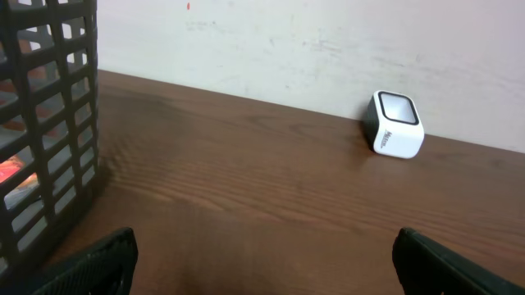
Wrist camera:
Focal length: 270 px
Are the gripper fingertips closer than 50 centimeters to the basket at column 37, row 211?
yes

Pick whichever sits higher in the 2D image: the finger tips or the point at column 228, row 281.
the finger tips

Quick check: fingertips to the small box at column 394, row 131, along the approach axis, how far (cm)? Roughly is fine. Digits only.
36

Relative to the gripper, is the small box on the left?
no

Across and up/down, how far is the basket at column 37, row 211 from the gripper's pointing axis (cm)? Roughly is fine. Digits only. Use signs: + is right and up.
[-17, -6]

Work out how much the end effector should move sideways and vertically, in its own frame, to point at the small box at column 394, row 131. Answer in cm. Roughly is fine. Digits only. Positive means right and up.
[23, -11]

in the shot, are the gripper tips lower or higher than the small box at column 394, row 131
lower

